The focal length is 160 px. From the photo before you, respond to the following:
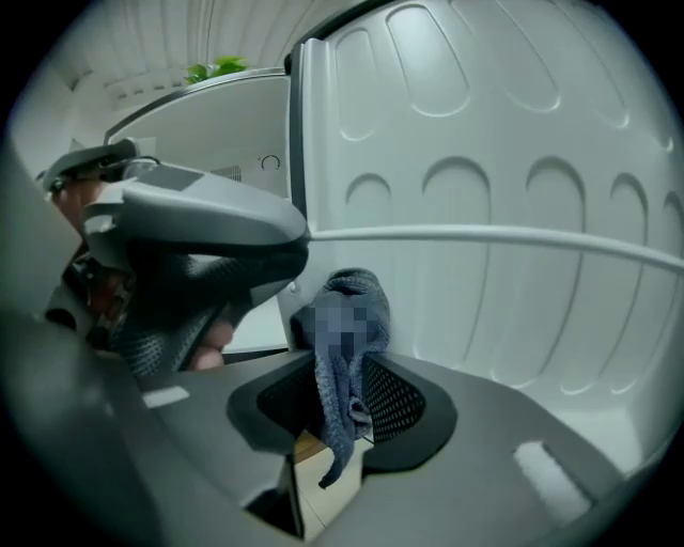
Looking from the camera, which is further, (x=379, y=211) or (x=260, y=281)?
(x=379, y=211)

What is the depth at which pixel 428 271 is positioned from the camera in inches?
3.91

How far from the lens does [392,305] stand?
0.122 m

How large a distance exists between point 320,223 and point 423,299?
9.8 cm

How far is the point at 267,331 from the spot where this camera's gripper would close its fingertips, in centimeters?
20.3

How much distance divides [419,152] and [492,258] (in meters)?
0.077

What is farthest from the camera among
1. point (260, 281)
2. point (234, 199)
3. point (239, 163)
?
point (239, 163)

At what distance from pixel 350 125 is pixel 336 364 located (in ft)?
0.573

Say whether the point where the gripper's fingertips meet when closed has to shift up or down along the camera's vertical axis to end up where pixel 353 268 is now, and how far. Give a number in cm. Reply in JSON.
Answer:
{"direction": "up", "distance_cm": 5.4}

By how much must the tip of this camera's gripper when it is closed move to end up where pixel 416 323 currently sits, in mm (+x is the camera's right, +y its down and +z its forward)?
(60, -13, 6)

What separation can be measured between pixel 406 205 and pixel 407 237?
21 mm

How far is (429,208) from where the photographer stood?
90mm

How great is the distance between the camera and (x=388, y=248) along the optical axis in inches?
4.47

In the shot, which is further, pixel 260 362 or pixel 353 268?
pixel 353 268

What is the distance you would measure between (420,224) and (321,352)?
0.322 ft

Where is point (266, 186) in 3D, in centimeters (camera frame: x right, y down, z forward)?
(-19.5, -20.5, 34.9)

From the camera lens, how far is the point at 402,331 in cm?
12.1

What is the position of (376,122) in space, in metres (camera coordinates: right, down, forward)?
(0.023, -0.108, 0.093)

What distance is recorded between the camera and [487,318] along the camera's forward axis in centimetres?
7.9

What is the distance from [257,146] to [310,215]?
37.0cm

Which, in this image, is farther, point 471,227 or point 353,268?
point 353,268

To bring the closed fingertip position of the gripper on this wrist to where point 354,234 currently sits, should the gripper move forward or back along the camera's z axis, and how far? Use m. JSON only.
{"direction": "forward", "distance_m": 0.020}

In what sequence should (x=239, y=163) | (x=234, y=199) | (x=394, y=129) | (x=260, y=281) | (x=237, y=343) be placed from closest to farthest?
(x=234, y=199) < (x=260, y=281) < (x=394, y=129) < (x=237, y=343) < (x=239, y=163)

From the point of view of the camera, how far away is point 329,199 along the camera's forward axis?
12.7 centimetres

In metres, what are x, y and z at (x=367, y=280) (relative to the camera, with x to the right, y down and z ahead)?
(0.015, 0.008, 0.113)

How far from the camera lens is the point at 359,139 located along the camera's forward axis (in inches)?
4.11

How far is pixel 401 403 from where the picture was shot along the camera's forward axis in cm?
6.3
